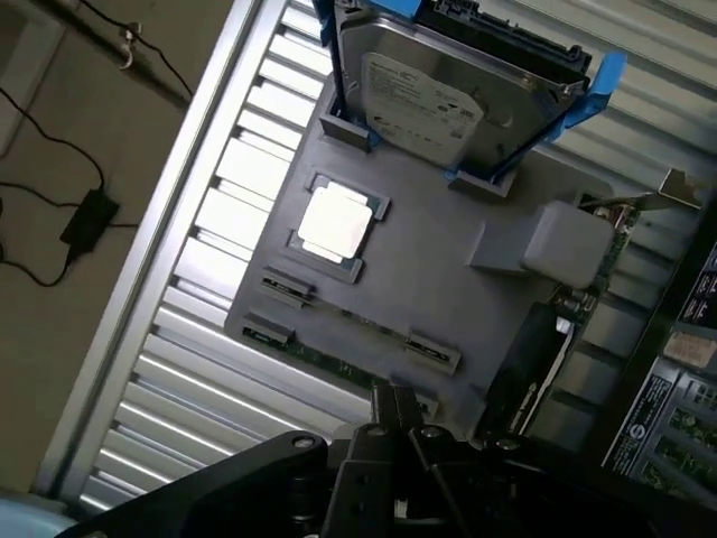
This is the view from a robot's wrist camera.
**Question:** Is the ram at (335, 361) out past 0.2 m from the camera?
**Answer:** yes

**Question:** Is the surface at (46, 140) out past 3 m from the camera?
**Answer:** no

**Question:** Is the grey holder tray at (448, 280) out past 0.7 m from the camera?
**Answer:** no

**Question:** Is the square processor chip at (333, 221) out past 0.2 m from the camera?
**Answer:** yes

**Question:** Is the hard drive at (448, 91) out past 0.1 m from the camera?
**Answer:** yes

